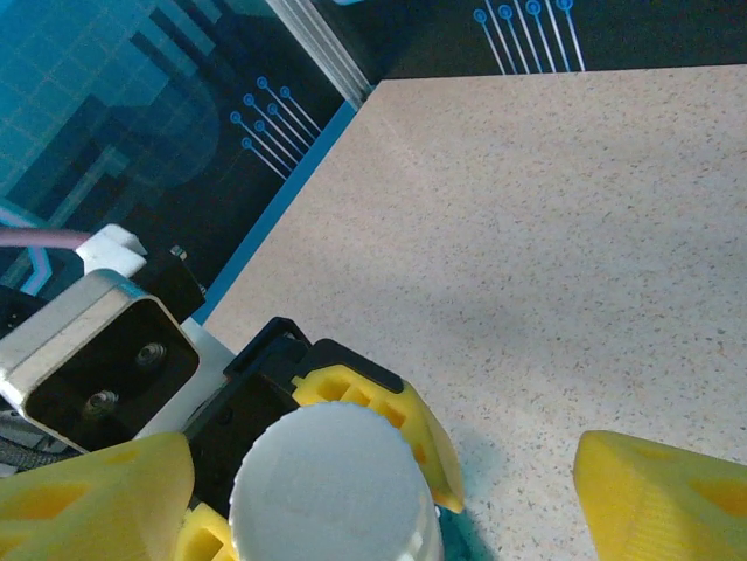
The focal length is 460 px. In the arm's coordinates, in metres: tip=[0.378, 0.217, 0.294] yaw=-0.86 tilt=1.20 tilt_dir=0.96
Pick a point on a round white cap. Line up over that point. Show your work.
Round white cap: at (330, 487)
Spot straight below the gripper: (391, 459)
Offset right in the image ≈ -0.012 m
Offset up in the image ≈ -0.004 m
Image right, in the arm's axes = (cos(yaw), sin(yaw)) = (cos(-0.86), sin(-0.86)) = (0.652, -0.758)
Image up, in the arm's axes = (-sin(yaw), cos(yaw)) = (0.758, 0.652)
Move = offset right · image right + offset up · image up = -0.012 · (0.652, -0.758) + (-0.004) · (0.758, 0.652) = (-0.011, 0.006) m
Goal = tip + move = (0.378, 0.217) + (-0.011, 0.006) = (0.367, 0.223) m
Length of the move = √((-0.011)² + 0.006²) = 0.013 m
Lined up before the move (within 0.02 m)? 0.013 < 0.02, so yes
